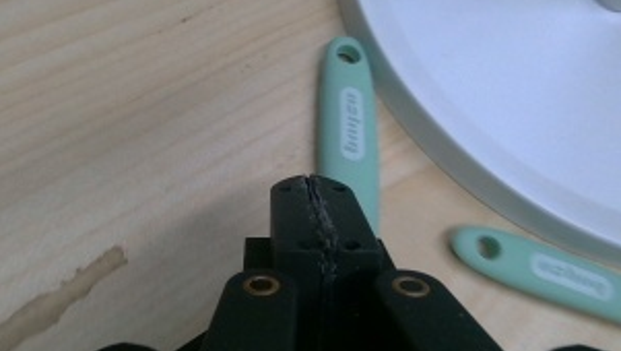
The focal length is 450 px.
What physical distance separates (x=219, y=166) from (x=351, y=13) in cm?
7.0

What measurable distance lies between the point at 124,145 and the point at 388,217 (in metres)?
0.079

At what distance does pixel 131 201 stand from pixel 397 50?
93 mm

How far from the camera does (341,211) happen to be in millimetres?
88

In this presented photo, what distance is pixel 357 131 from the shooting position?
137 millimetres

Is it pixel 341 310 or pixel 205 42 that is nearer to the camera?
pixel 341 310

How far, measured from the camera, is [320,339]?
78 millimetres

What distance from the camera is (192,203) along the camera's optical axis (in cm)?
12.2

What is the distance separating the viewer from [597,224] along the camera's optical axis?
0.137 m

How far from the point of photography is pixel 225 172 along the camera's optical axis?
0.128 metres

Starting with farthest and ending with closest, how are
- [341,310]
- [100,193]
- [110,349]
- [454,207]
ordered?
[454,207] → [100,193] → [341,310] → [110,349]

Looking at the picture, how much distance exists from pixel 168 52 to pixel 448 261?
0.106 m

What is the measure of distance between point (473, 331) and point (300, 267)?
28 millimetres

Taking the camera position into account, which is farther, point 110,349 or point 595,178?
point 595,178

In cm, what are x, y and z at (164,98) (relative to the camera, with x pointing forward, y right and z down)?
(13.3, -4.4, -2.3)

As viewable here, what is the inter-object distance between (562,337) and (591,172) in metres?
0.051

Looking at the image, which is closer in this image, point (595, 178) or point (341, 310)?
point (341, 310)

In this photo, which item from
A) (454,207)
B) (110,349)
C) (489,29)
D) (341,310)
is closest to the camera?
(110,349)

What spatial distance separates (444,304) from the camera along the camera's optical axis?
0.069 metres

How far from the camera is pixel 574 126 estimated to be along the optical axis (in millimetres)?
152

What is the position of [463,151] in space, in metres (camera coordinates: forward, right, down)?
(0.137, 0.044, -0.007)

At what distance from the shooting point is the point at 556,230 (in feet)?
0.453

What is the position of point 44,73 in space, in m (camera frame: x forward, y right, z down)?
(0.127, -0.079, -0.031)
